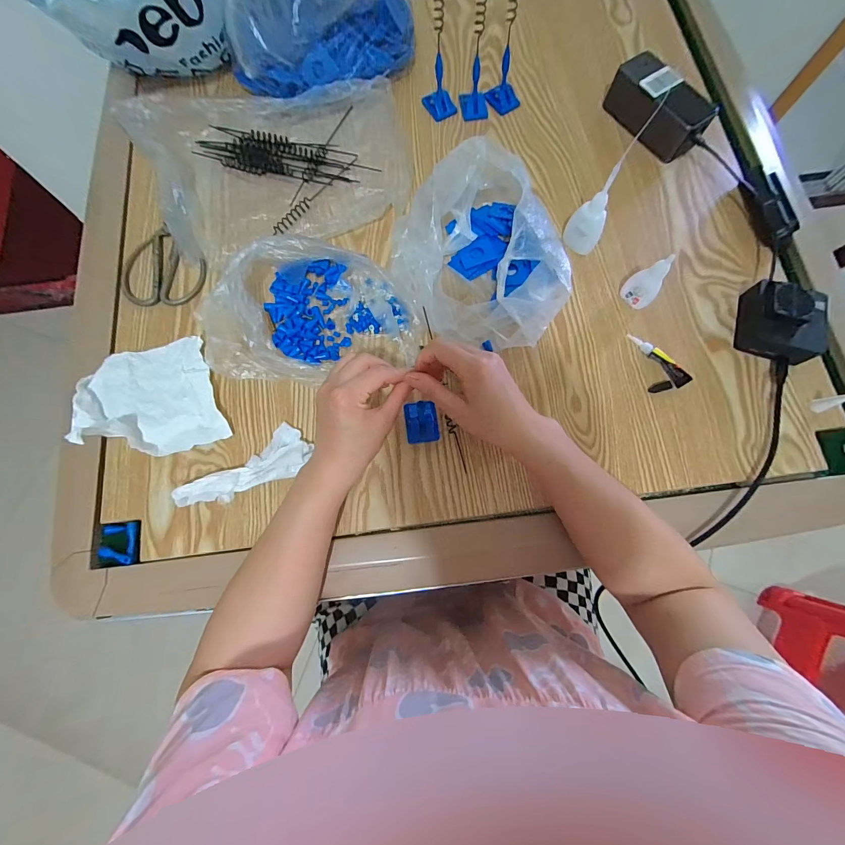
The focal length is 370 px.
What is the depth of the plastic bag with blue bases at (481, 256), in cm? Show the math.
Endpoints: (480, 136), (480, 346)
True size ≈ 22.8 cm
Apparent size = 346 − 136 = 210 px
Distance from the camera = focal length × true size / apparent size = 370 × 22.8 / 210 = 40.2 cm
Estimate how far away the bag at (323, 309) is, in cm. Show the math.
Endpoints: (199, 321), (417, 321)
True size ≈ 23.4 cm
Apparent size = 417 − 199 = 218 px
Distance from the camera = focal length × true size / apparent size = 370 × 23.4 / 218 = 39.7 cm
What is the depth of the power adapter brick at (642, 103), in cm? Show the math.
Endpoints: (616, 71), (696, 141)
True size ≈ 13.7 cm
Apparent size = √((696 − 616)² + (141 − 71)²) = 106 px
Distance from the camera = focal length × true size / apparent size = 370 × 13.7 / 106 = 47.8 cm
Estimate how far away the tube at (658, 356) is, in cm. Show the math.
Endpoints: (631, 334), (653, 393)
True size ≈ 7.0 cm
Apparent size = √((653 − 631)² + (393 − 334)²) = 63 px
Distance from the camera = focal length × true size / apparent size = 370 × 7.0 / 63 = 41.1 cm
